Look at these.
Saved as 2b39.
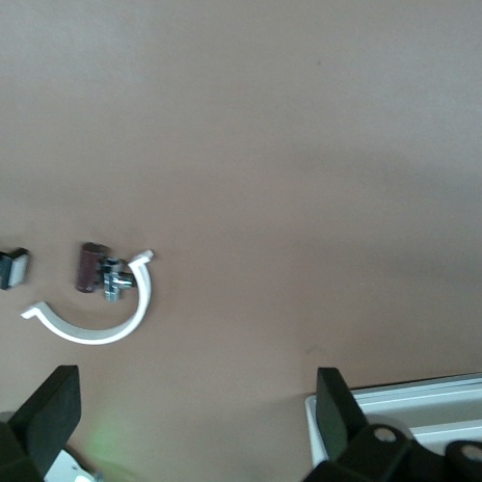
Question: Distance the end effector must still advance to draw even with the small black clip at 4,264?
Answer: 34.6 cm

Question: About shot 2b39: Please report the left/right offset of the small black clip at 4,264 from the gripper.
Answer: left 26.9 cm

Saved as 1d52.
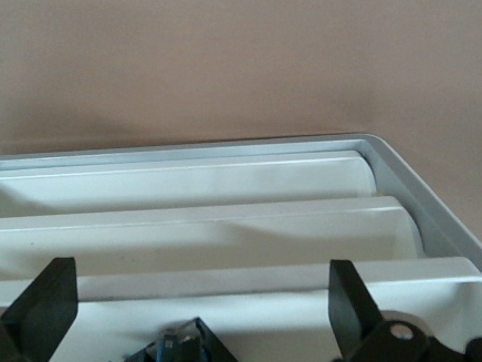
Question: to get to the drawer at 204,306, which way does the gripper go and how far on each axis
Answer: right 0.1 cm; down 0.4 cm; back 0.9 cm

